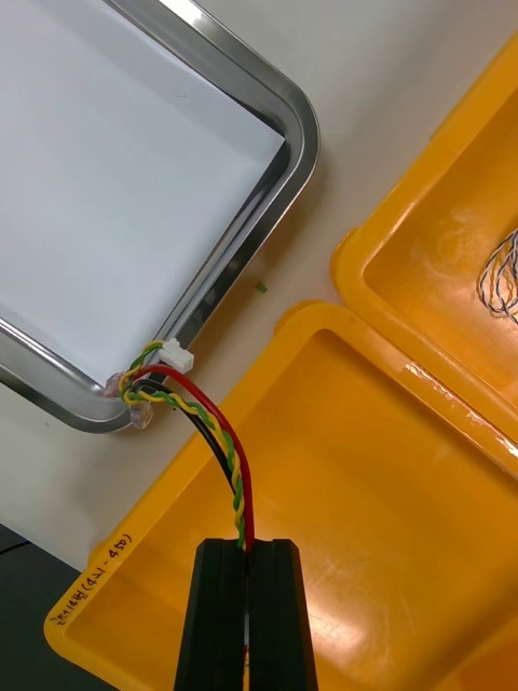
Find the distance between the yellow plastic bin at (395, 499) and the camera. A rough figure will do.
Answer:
33 cm
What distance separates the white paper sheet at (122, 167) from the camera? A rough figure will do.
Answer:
28 cm
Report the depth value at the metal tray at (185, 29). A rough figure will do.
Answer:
24 cm
